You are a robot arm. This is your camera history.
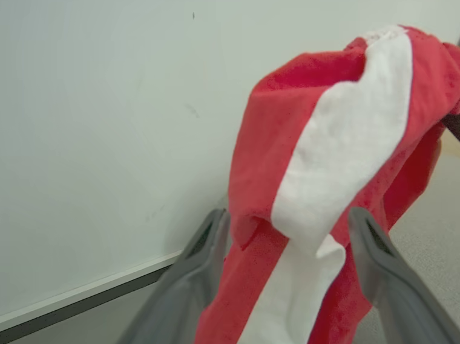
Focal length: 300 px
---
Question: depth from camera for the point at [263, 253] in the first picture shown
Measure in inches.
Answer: around 5.0in

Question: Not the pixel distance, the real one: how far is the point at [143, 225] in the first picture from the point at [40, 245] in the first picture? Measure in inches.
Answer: around 7.2in

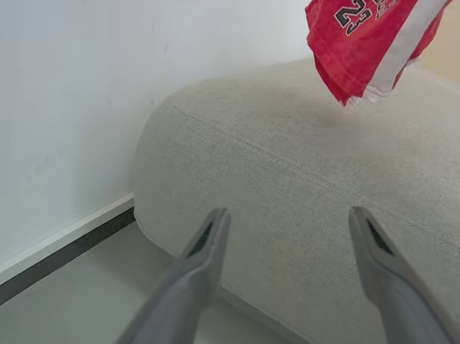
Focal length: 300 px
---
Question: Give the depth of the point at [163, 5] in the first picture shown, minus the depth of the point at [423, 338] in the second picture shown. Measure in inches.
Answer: 17.5in

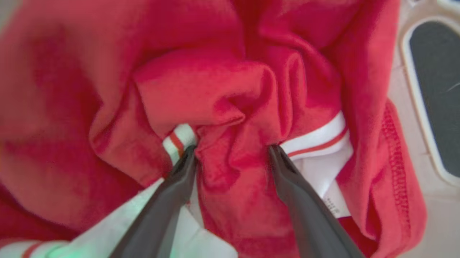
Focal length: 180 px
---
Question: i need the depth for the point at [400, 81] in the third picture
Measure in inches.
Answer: around 3.9in

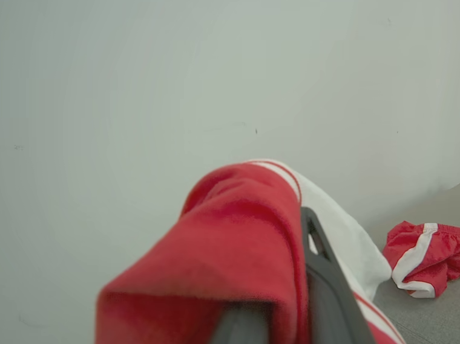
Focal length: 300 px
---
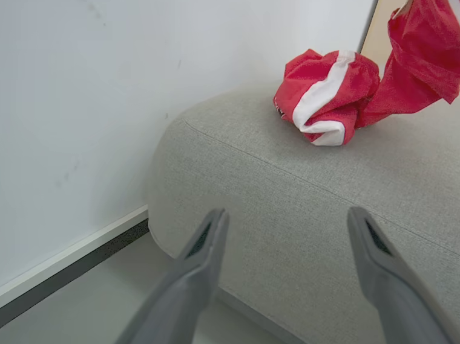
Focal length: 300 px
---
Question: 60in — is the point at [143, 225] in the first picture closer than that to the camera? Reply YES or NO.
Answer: YES

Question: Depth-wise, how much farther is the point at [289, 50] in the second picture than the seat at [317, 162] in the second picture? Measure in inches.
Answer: around 23.7in

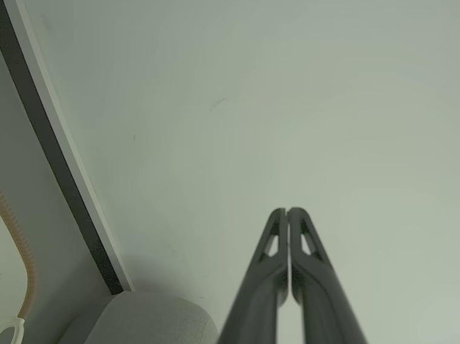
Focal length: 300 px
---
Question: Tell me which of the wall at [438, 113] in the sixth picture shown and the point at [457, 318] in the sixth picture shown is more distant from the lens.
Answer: the point at [457, 318] in the sixth picture shown

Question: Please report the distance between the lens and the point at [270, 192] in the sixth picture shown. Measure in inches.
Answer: around 24.5in

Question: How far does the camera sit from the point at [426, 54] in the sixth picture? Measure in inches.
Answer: around 17.4in

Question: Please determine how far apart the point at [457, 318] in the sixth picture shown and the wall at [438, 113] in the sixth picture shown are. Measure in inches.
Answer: around 25.0in

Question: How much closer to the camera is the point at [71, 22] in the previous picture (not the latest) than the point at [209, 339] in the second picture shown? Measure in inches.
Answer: 2.7in

